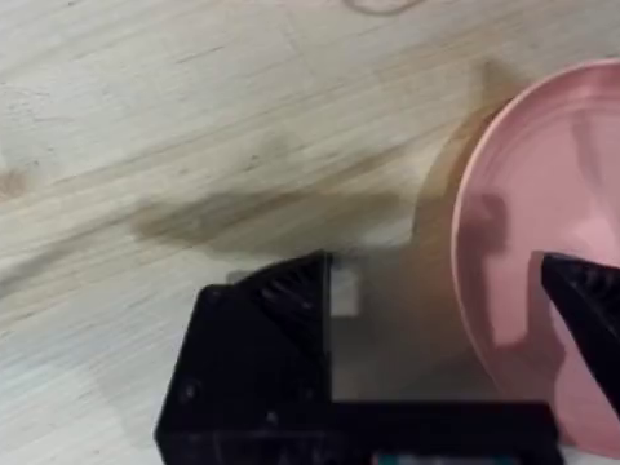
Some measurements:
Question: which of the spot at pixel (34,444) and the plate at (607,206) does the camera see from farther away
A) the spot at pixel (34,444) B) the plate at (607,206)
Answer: B)

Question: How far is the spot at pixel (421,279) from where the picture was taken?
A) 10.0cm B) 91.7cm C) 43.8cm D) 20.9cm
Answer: D)

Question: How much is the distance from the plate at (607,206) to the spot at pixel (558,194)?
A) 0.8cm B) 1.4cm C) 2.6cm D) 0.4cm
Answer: C)

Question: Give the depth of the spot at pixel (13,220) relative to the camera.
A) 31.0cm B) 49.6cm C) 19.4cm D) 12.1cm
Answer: C)

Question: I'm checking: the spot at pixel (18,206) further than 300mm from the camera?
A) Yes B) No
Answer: B)

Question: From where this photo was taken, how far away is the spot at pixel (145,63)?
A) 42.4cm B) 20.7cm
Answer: B)

